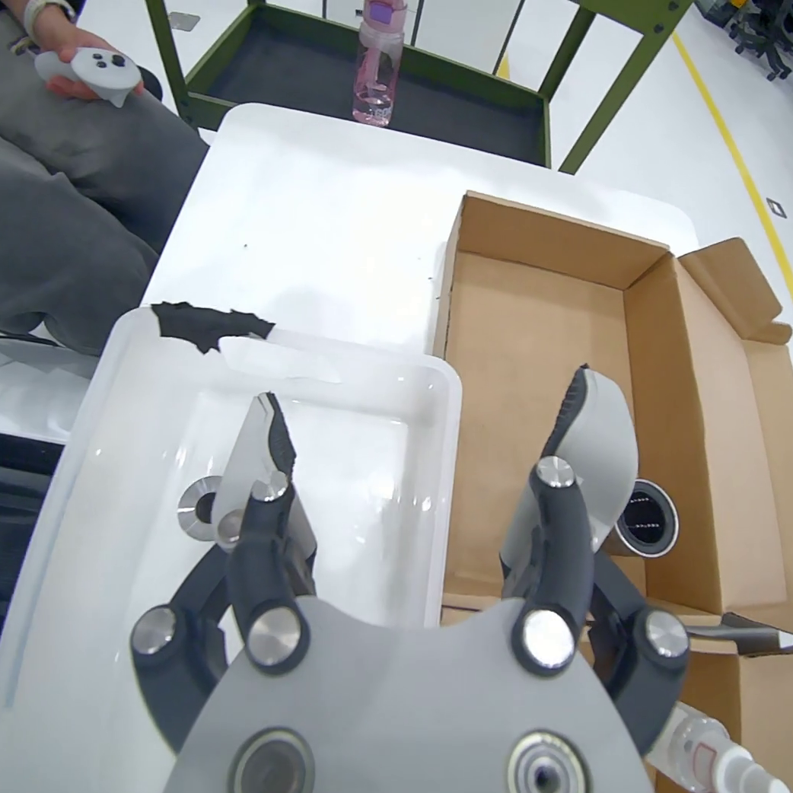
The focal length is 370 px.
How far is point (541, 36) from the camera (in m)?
1.902
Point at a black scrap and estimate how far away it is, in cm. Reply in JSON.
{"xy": [208, 323], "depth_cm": 20.4}
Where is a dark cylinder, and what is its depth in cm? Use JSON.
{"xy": [651, 528], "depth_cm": 24.6}
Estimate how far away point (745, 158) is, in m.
1.888
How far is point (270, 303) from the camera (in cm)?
32.4
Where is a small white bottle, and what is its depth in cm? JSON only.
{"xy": [707, 761], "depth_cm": 16.0}
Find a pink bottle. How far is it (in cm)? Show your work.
Position in the image: (377, 62)
Edge pixels: (359, 60), (400, 64)
Span in the image = sqrt((400 - 359)^2 + (64 - 60)^2) = 41 px
Real span ≈ 7.1 cm
Depth = focal length * real span / span in the image = 370 * 7.1 / 41 = 64.1 cm
